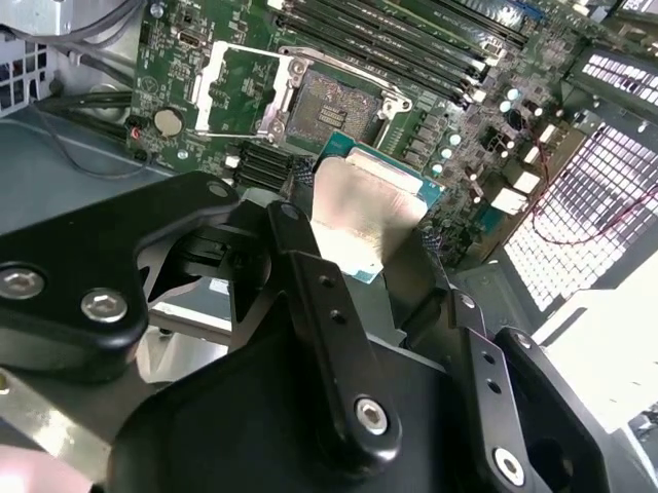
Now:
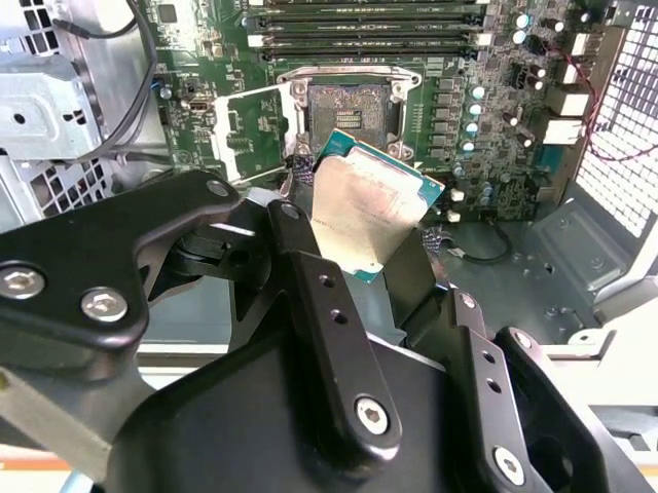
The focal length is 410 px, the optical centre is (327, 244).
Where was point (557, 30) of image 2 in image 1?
[536, 114]
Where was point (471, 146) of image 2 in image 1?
hidden
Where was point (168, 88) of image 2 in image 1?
[161, 7]
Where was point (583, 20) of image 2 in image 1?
[557, 114]
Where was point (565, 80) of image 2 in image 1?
[526, 159]
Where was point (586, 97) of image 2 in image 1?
[537, 179]
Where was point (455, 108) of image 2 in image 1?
[430, 145]
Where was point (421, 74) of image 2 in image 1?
[412, 102]
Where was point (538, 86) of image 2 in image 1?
[503, 155]
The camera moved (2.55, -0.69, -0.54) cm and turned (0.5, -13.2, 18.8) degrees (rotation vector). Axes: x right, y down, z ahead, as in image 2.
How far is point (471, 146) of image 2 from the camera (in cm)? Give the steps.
Match in image 1: hidden, so can't triangulate
Depth by eye ~ 30.8 cm
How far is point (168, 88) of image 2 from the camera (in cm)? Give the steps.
Match in image 1: (161, 7)
Lens distortion: small
With the camera's turn undone = (161, 7) rotated by (-0.5, 13.2, -18.8) degrees = (202, 76)
Parallax in x = 202 - 168 = 34 px
Pixels from centre = 202 - 327 = -125 px
Depth = (focal length * move right - pixels from centre * move ahead) / parallax = (410 * 2.55 - (-125) * (-0.54)) / 34 = (1045.5 - 67.5) / 34 = 978 / 34 = 28.8 cm
